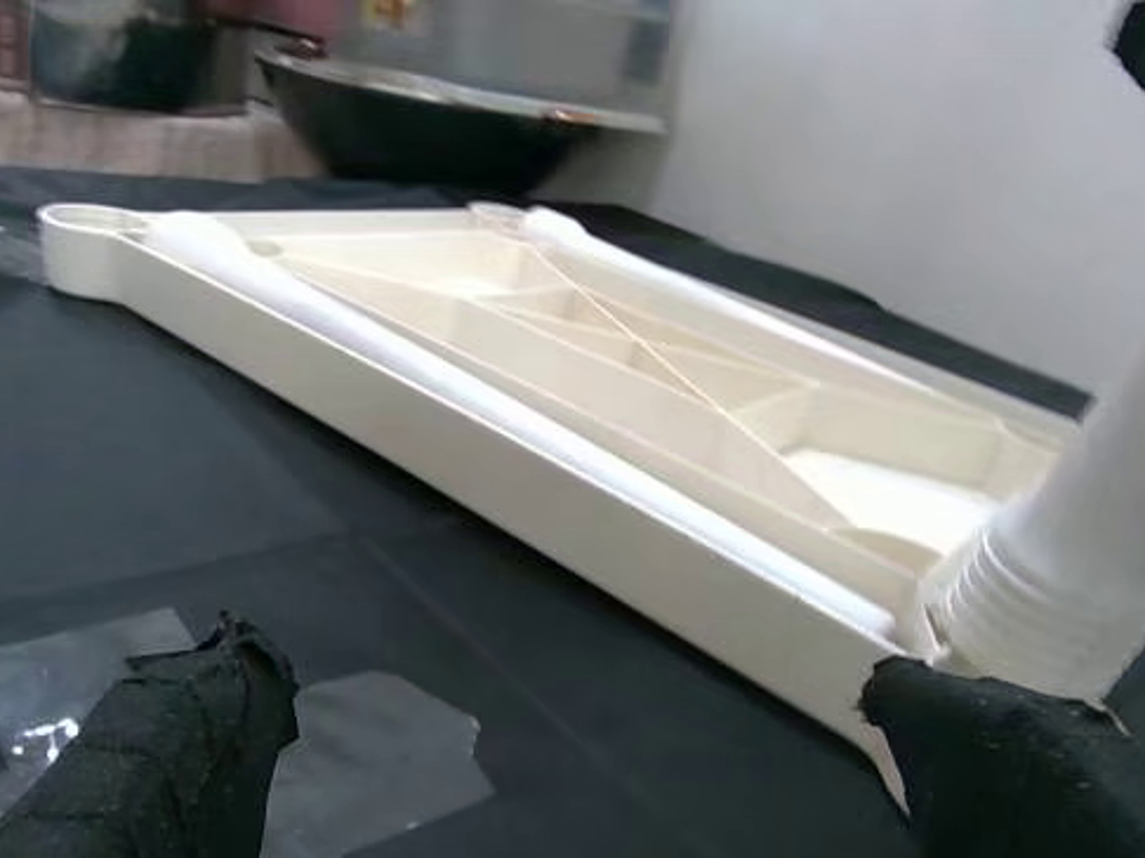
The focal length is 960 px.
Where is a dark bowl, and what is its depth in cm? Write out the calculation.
Position in the image: (347, 123)
Endpoints: (280, 112), (555, 169)
Span in pixels = √((555 − 280)² + (169 − 112)²) = 281 px
Actual span ≈ 26.1 cm
Depth = focal length × actual span / span in pixels = 960 × 26.1 / 281 = 89.2 cm
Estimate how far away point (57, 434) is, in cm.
34.9
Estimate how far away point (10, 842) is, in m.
0.06
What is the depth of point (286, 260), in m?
0.48
